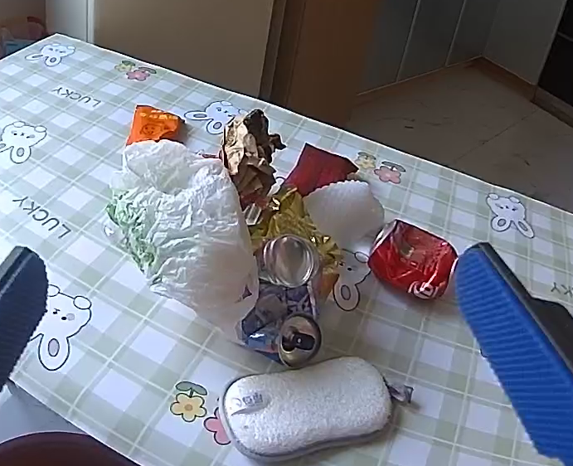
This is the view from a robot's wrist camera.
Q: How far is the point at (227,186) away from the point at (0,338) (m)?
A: roughly 0.380m
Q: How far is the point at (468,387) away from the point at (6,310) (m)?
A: roughly 0.500m
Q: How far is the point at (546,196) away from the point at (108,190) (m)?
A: roughly 1.550m
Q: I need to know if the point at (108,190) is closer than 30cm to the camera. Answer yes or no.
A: no
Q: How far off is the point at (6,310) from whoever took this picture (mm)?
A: 93mm from the camera.
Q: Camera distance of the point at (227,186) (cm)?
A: The camera is 46.6cm from the point at (227,186).
